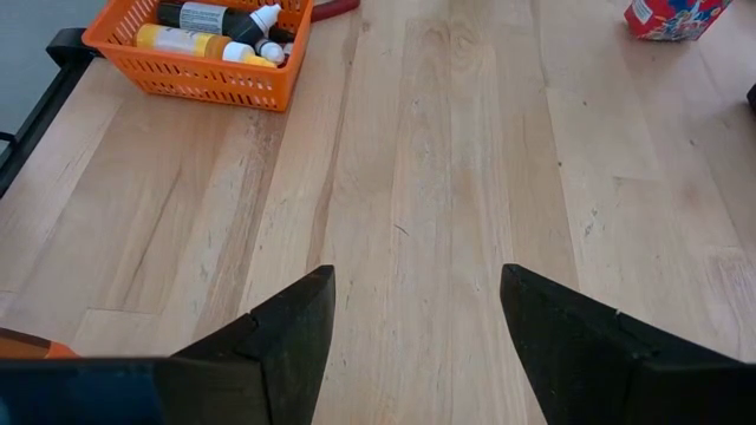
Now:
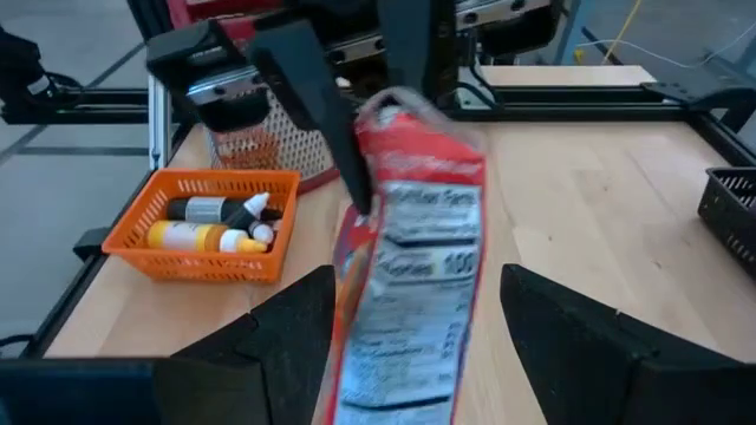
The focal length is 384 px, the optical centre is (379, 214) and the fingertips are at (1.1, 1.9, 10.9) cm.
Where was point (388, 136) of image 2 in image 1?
out of view
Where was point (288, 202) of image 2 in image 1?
[303, 21]
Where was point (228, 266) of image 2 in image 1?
[232, 83]
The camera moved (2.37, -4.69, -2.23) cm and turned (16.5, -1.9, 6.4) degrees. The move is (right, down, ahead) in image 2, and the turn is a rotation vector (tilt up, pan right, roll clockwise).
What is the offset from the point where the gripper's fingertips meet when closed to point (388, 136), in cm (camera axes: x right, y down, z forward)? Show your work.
Same point in image 1: out of view, so can't triangulate
Estimated depth ≈ 9.7 cm
Right of the camera = (x - centre x) * depth / focal length = (388 - 379) * 9.7 / 384 = 0.2 cm
Down from the camera = (y - centre y) * depth / focal length = (136 - 214) * 9.7 / 384 = -2.0 cm
Offset = (right, down, depth) - fingertips = (0.2, -2.0, 9.7) - (1.1, 1.9, 10.9) = (-0.9, -3.9, -1.2) cm
If I closed now, would that point be between the fingertips? no
